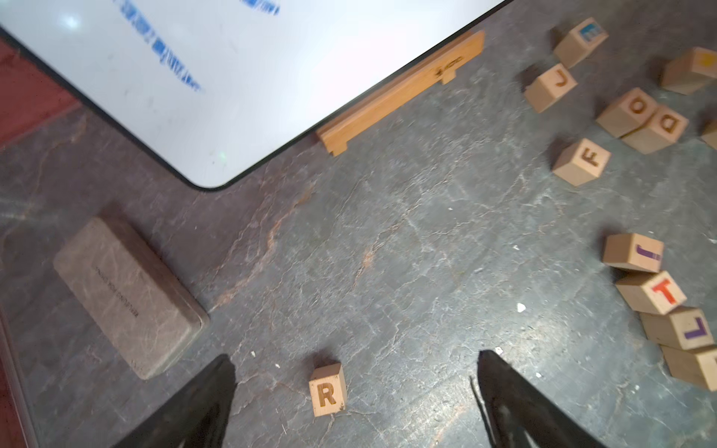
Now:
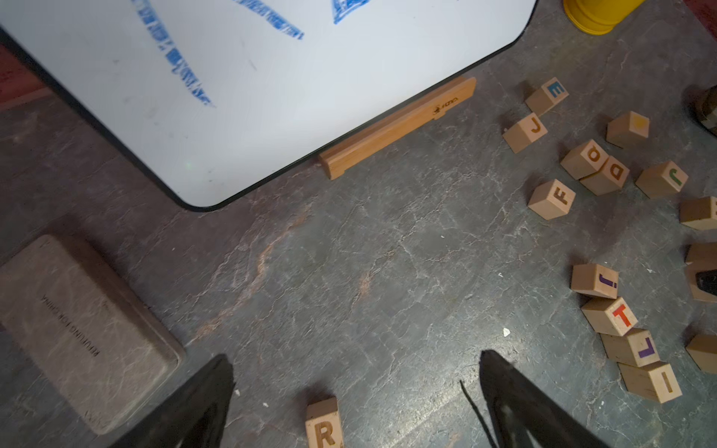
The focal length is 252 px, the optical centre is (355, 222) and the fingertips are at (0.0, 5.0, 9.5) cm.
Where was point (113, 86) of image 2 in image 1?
[113, 80]
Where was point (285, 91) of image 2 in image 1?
[271, 69]
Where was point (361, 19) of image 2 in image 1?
out of view
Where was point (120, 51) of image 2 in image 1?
[112, 48]
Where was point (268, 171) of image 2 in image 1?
[267, 151]
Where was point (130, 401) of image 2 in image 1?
[163, 354]
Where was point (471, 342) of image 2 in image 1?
[480, 317]
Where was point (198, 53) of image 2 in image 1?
[181, 41]
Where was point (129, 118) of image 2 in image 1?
[132, 109]
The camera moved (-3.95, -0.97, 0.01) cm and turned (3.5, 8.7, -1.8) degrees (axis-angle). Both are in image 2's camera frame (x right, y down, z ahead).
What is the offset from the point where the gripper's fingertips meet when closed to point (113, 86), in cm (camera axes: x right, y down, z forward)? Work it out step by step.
Match in image 1: (113, 80)
Lens distortion: small
Without the rotation = (113, 80) rotated by (-3.5, -8.7, 1.8) degrees = (43, 68)
Parallax in x = 43 - 113 = -70 px
Pixels from centre = 43 - 355 = -312 px
Depth = (focal length * move right - pixels from centre * move ahead) / parallax = (252 * (-3.95) - (-312) * 0.01) / (-70) = (-995.4 - (-3.12)) / (-70) = -992.28 / (-70) = 14.2 cm
Right of the camera ~ -13.7 cm
Down from the camera ~ -7.2 cm
Offset = (right, down, depth) - fingertips = (-13.7, -7.2, 14.2) - (0.0, 5.0, 9.5) = (-13.7, -12.2, 4.7) cm
Between the fingers? no
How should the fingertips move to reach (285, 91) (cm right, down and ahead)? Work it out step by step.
Match in image 1: (271, 69)
Lens distortion: small
Without the rotation = (271, 69) rotated by (-3.5, -8.7, 1.8) degrees = (235, 77)
Parallax in x = 235 - 285 = -50 px
Pixels from centre = 235 - 355 = -120 px
Depth = (focal length * move right - pixels from centre * move ahead) / parallax = (252 * (-3.95) - (-120) * 0.01) / (-50) = (-995.4 - (-1.2)) / (-50) = -994.2 / (-50) = 19.9 cm
Right of the camera ~ -5.5 cm
Down from the camera ~ -9.7 cm
Offset = (right, down, depth) - fingertips = (-5.5, -9.7, 19.9) - (0.0, 5.0, 9.5) = (-5.5, -14.7, 10.4) cm
Between the fingers? no
